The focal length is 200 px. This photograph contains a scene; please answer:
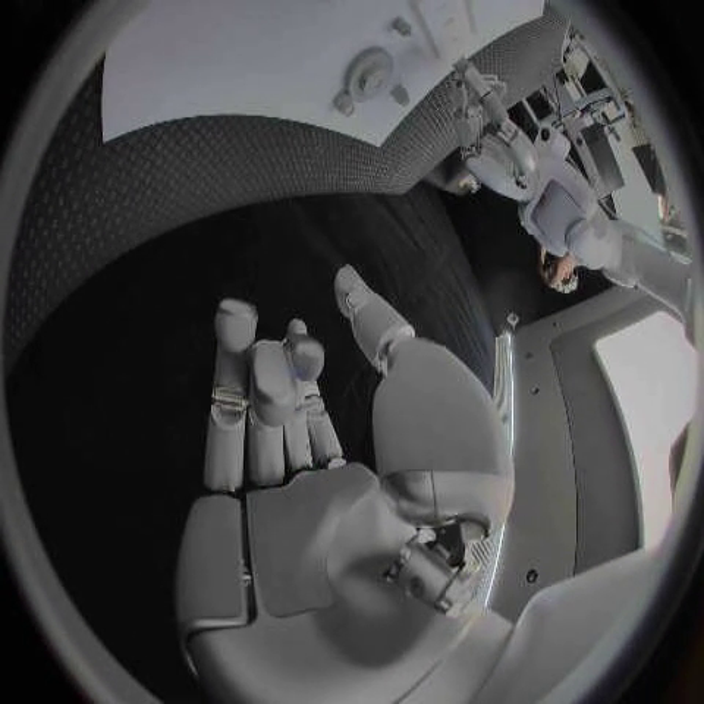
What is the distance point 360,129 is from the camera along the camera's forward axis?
23.2 cm

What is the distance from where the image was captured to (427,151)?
1.404 ft

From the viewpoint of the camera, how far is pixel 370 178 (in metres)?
0.416

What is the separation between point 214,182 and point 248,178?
1.88 inches

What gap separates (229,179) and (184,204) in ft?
0.192

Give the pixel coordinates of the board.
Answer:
[222,60]

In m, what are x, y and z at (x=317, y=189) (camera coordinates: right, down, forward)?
(-0.055, -0.252, 0.335)

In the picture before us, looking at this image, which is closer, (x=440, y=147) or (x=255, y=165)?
(x=255, y=165)

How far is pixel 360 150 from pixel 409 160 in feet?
0.813

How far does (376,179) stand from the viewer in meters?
0.445

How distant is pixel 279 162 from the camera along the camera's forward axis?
0.209 meters

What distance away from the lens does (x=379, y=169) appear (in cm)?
39.6

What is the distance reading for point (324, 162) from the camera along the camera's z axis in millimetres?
268

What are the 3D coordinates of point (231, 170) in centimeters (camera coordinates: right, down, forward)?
(-13.2, -16.6, 16.8)

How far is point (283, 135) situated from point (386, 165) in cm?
32.0

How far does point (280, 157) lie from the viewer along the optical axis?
203 millimetres
